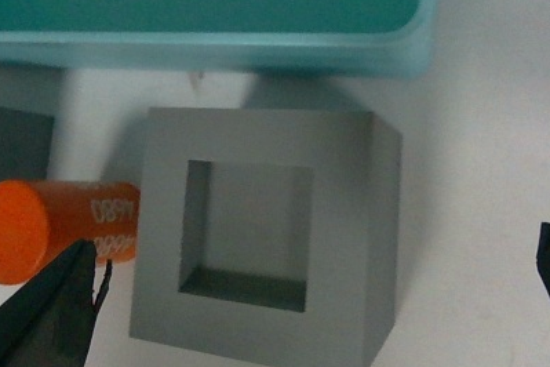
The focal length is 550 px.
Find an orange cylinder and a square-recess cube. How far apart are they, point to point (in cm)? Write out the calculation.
Orange cylinder: pixel (46, 226), depth ≈ 23.4 cm
Square-recess cube: pixel (265, 322), depth ≈ 18.8 cm
Offset in the image plane ≈ 9.5 cm
Depth offset = 23.4 - 18.8 = 4.6 cm
Straight-line distance = sqrt(offset in the image plane^2 + depth offset^2) = sqrt(9.5^2 + 4.6^2) = 10.6 cm
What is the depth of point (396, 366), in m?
0.251
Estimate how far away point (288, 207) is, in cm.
20.1
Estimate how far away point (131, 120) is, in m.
0.320
